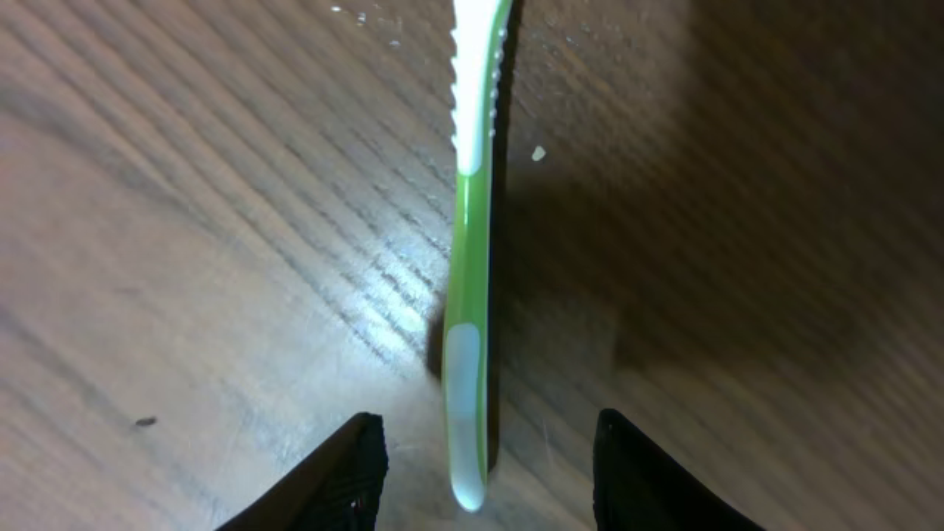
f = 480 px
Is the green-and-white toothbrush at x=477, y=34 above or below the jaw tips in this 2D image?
In the 2D image, the green-and-white toothbrush at x=477, y=34 is above the jaw tips.

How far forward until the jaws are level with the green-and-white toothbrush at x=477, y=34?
Around 30 millimetres forward.

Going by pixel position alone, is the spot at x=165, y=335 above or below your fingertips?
The spot at x=165, y=335 appears above the fingertips in the photo.

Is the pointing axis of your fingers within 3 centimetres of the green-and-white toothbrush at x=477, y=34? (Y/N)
N.

